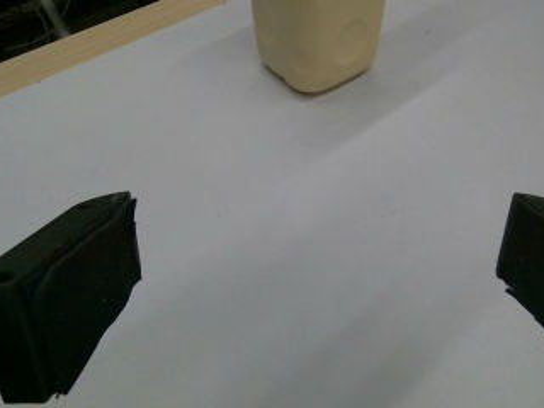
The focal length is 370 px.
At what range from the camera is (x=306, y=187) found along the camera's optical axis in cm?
24.9

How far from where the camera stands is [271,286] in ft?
0.693

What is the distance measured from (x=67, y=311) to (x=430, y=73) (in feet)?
1.059

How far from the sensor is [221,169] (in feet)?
0.868

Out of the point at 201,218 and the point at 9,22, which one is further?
the point at 9,22

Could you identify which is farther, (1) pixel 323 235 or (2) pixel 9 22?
(2) pixel 9 22

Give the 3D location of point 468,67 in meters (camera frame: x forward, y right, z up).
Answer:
(0.309, 0.170, 0.118)

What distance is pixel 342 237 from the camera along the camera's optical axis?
0.739 ft

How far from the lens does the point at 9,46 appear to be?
5.178 feet

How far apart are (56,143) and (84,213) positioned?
0.816 ft

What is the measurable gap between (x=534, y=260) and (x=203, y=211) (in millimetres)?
196

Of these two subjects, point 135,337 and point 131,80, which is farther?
point 131,80

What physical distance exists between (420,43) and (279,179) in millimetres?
203

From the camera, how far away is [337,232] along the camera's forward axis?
228 millimetres

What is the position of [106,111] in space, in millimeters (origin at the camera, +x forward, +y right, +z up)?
(311, -136, 76)

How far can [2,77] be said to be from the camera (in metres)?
0.387

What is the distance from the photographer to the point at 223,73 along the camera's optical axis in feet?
1.077

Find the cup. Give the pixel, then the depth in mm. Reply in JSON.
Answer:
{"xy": [318, 41], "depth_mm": 255}
